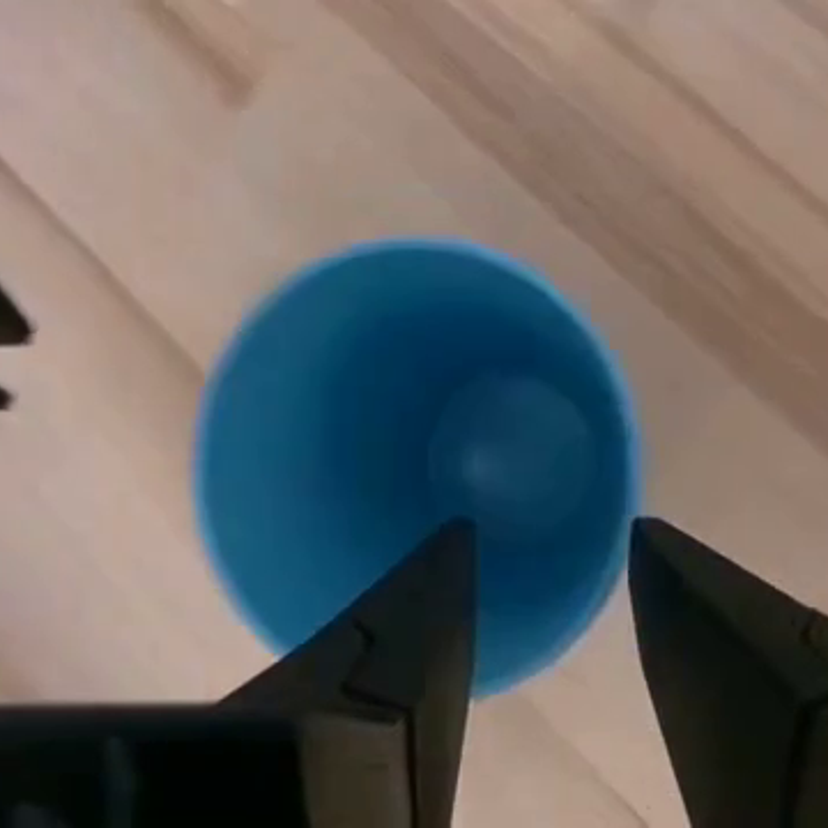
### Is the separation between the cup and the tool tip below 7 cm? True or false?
False.

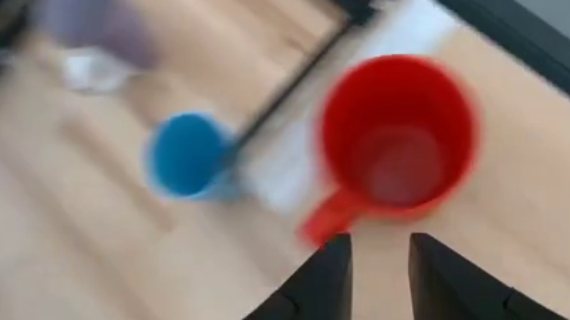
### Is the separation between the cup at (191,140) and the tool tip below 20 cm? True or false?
False.

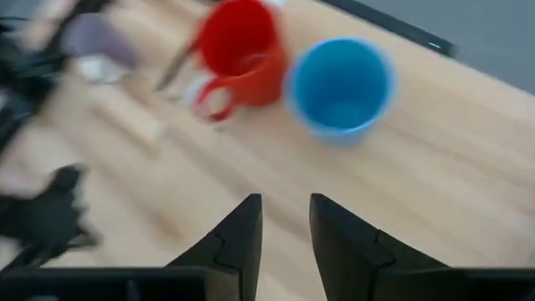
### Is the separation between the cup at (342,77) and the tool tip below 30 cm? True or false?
True.

